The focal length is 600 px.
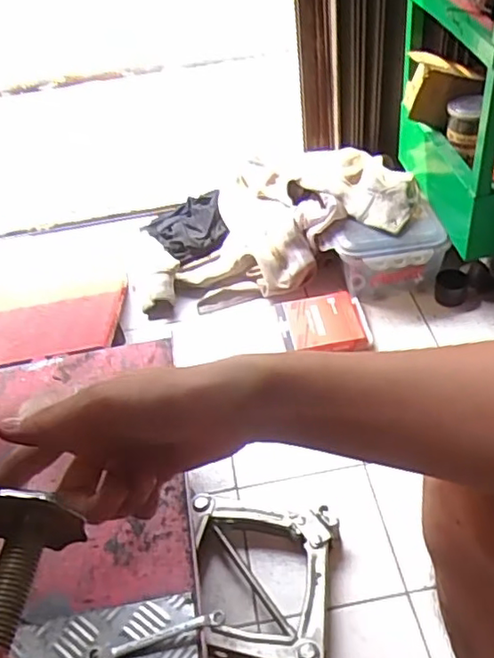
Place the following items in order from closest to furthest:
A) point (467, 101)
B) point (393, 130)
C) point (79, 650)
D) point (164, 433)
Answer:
point (164, 433) < point (79, 650) < point (467, 101) < point (393, 130)

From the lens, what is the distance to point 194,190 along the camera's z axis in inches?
106.71

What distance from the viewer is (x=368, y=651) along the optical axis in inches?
28.37

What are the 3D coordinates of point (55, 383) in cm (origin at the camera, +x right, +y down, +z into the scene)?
(-26.3, 7.5, 84.0)

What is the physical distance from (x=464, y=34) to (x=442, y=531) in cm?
77.2

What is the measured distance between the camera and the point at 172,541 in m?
0.668

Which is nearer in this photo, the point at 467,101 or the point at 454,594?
the point at 454,594

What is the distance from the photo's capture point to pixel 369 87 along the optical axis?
1.452 metres

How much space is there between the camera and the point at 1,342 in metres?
0.983

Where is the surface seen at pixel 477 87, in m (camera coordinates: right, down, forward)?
(0.400, -0.418, 1.040)

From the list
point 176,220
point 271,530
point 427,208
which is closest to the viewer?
point 271,530

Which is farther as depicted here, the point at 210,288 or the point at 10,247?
the point at 10,247

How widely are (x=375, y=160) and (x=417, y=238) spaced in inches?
8.89

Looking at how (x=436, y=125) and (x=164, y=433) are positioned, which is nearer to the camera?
(x=164, y=433)

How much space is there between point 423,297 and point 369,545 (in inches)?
19.80

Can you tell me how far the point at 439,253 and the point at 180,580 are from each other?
28.45 inches

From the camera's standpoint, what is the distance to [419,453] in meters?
0.302

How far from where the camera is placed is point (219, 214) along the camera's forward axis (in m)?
1.262

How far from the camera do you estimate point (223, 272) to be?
1.185 metres

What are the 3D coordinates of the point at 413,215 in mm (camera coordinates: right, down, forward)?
(296, -201, 1068)

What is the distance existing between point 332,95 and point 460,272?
53.6cm

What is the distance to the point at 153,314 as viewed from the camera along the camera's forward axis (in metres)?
1.158

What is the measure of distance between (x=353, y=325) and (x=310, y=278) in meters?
0.146
